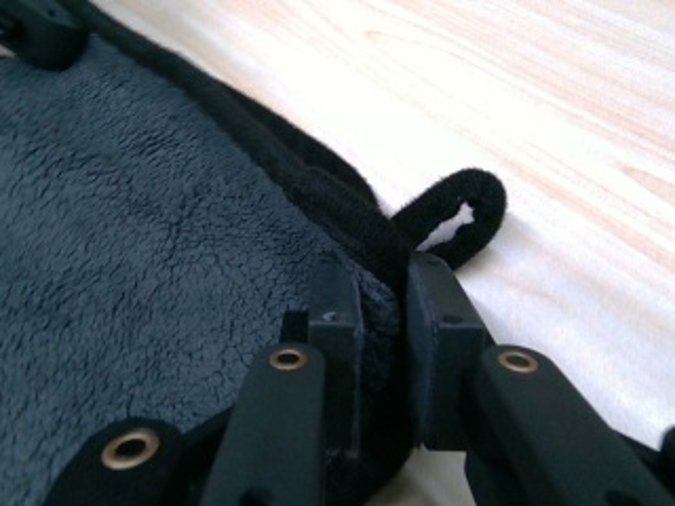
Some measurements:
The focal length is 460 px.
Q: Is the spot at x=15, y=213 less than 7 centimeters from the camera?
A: No.
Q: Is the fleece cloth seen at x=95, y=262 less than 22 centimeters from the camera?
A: Yes.
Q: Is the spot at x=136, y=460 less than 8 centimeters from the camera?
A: Yes.
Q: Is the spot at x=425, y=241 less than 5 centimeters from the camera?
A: No.
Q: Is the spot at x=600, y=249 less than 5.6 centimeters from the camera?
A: No.
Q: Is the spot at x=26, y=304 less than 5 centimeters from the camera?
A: No.
